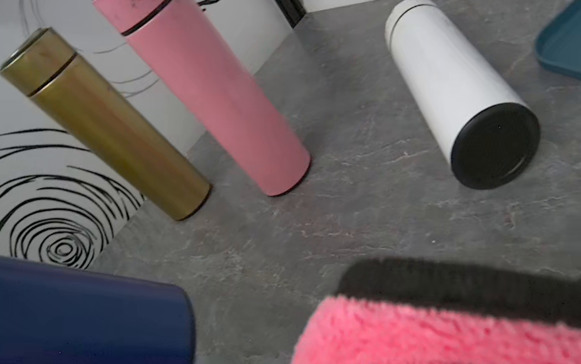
- depth of point column 539, row 182 (centimetres): 27.3
- 3D distance between point column 267, row 297 and point column 549, row 110 (centimetres): 27.8
- distance from camera to point column 549, row 110 (centimetres): 30.8
- point column 256, row 110 distance from viewpoint (centimetres): 42.2
- estimated 3D distance, point column 92, row 161 to point column 539, row 182 (centimetres): 63.6
- nearer item, point column 92, row 161 vs point column 428, row 137: point column 428, row 137
- point column 280, row 126 z distance from camera (centimetres): 44.2
